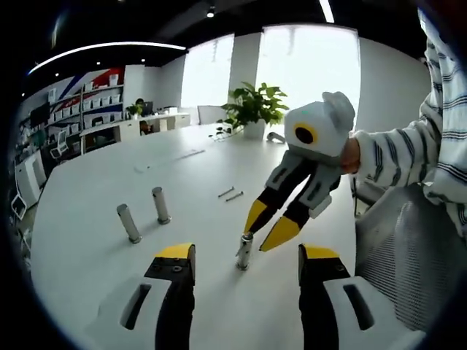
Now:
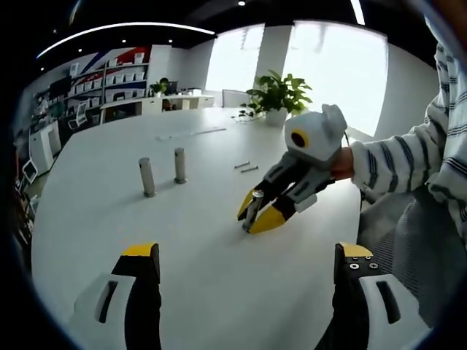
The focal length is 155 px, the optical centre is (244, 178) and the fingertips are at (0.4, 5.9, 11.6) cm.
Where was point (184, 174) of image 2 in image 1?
[167, 213]
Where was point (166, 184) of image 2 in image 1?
[150, 225]
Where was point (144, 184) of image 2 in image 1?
[126, 230]
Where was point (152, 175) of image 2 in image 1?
[133, 221]
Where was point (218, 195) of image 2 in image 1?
[206, 232]
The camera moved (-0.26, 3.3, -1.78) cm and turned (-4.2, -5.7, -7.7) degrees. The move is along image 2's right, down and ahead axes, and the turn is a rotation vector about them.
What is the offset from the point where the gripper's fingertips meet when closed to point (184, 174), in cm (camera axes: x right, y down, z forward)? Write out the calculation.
In image 1: (167, 213)
Lens distortion: too large to triangulate
Estimated depth ≈ 27.7 cm
Right of the camera ≈ -11.1 cm
Down from the camera ≈ -0.7 cm
Offset = (right, down, depth) − fingertips = (-11.1, -0.7, 27.7) − (0.4, 5.9, 11.6) = (-11.5, -6.6, 16.1) cm
Would closing now pinch that exact spot? no
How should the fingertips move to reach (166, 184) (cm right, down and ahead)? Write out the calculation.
In image 1: (150, 225)
Lens distortion: too large to triangulate
Estimated depth ≈ 26.6 cm
Right of the camera ≈ -14.7 cm
Down from the camera ≈ 1.0 cm
Offset = (right, down, depth) − fingertips = (-14.7, 1.0, 26.6) − (0.4, 5.9, 11.6) = (-15.1, -4.9, 15.0) cm
Would closing now pinch that exact spot? no
